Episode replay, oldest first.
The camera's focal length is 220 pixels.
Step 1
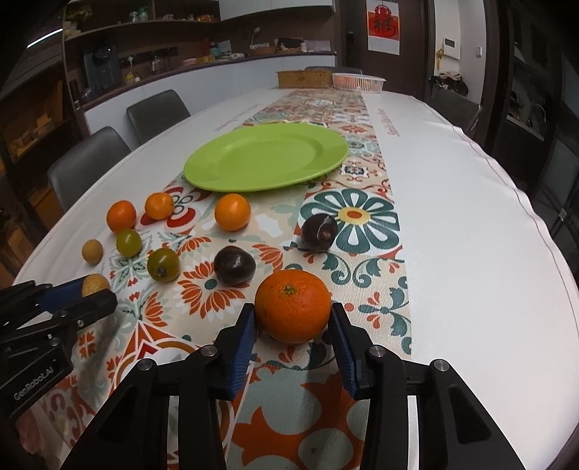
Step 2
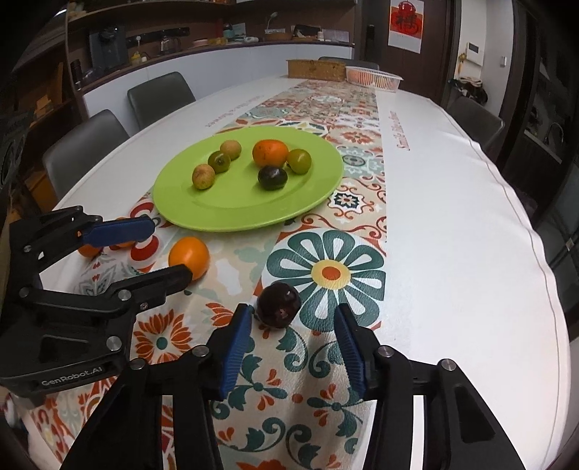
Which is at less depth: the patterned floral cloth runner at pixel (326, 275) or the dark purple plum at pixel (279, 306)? the dark purple plum
